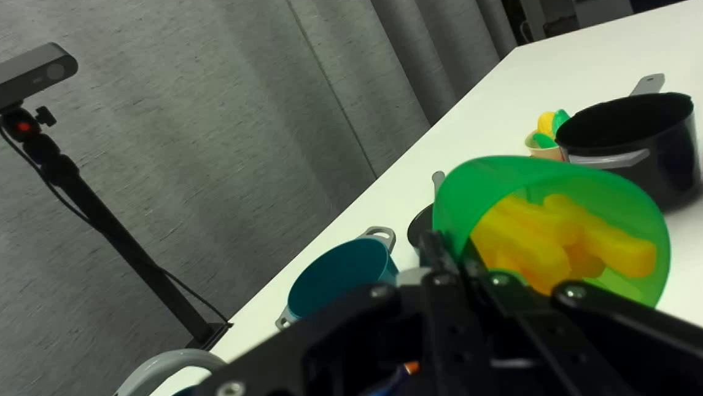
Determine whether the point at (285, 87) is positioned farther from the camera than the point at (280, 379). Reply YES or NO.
YES
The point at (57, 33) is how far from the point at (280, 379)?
About 88.7 centimeters
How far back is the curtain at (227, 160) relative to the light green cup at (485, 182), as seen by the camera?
About 75.9 centimeters
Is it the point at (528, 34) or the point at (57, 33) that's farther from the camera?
The point at (528, 34)
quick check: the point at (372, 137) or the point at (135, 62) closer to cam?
The point at (135, 62)
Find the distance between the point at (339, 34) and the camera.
About 109.9 centimeters
